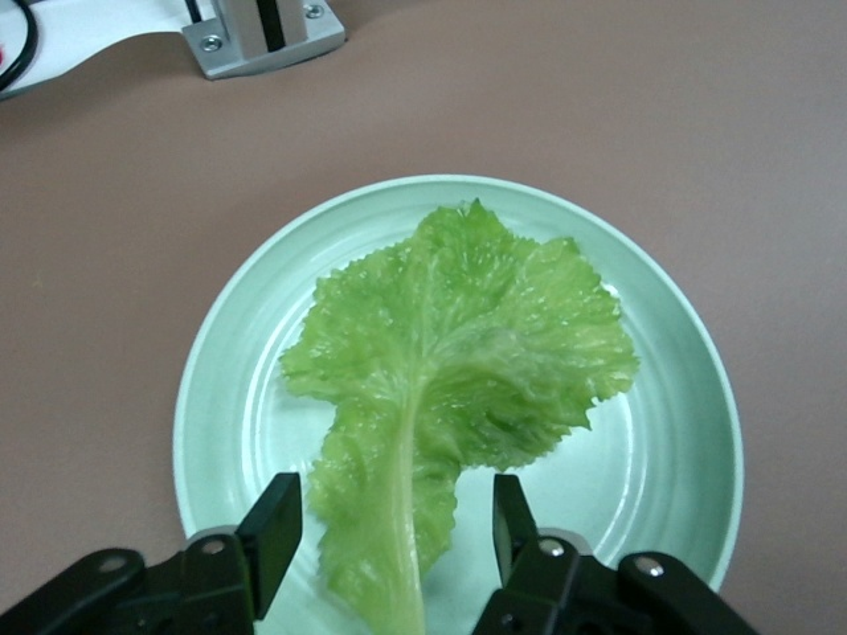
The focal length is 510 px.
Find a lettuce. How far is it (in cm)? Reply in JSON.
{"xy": [463, 344], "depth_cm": 17.7}
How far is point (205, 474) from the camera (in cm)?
17.4
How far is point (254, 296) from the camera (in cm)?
20.2
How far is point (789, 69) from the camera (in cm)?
31.4
